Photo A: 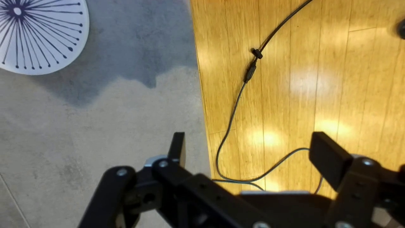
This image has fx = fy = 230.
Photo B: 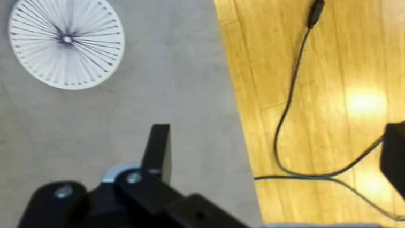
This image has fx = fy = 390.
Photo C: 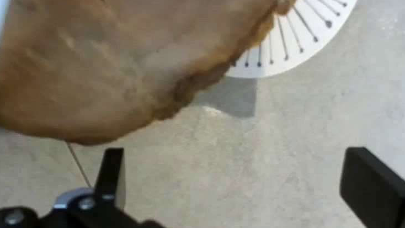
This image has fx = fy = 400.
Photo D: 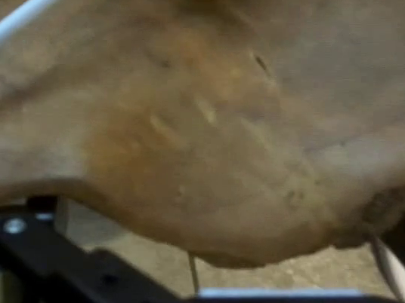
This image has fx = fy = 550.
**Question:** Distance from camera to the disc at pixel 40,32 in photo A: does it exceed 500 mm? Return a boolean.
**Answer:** False

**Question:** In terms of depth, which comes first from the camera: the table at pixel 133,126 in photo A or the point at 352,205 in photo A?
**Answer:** point at 352,205 in photo A

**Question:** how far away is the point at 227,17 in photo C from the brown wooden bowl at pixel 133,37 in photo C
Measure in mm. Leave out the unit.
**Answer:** 32

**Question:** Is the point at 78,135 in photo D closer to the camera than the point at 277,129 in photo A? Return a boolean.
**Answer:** True

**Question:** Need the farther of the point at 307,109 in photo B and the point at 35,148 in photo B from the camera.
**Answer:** point at 307,109 in photo B

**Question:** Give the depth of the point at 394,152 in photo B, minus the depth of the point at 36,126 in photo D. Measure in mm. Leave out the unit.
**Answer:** 28

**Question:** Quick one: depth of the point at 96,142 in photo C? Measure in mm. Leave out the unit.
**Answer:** 139

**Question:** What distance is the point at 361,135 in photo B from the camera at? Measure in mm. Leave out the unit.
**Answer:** 1471

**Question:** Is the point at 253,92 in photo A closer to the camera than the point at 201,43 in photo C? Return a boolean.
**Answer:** False

